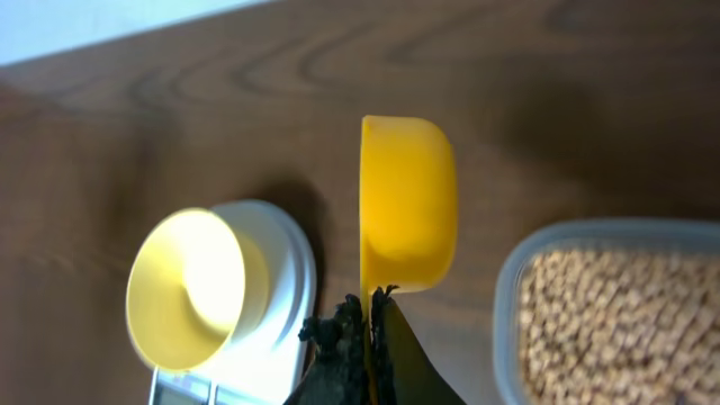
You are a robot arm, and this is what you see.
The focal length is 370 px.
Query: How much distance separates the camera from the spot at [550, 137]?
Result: 27.6 cm
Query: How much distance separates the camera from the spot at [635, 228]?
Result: 18.5 cm
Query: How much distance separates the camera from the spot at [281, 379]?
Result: 28.7 cm
